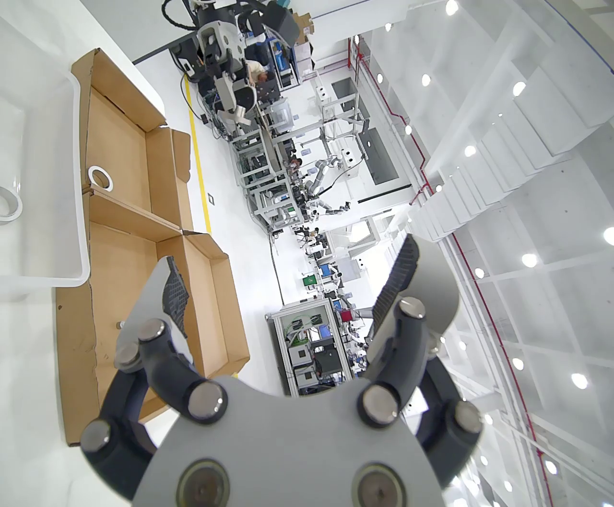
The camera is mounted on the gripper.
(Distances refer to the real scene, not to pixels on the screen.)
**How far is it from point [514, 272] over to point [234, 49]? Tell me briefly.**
~16.6 ft

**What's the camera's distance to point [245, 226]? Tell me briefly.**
11.1 ft.

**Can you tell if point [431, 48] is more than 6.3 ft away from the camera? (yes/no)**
Yes.

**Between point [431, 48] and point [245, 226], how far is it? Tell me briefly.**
Somewhere around 14.5 ft.

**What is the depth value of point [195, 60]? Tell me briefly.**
9.1 ft.

